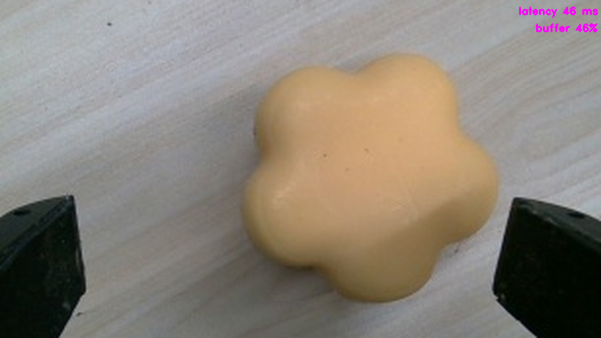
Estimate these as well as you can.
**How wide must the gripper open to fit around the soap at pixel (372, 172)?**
Around 6.0 cm

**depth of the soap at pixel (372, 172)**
Around 9.8 cm

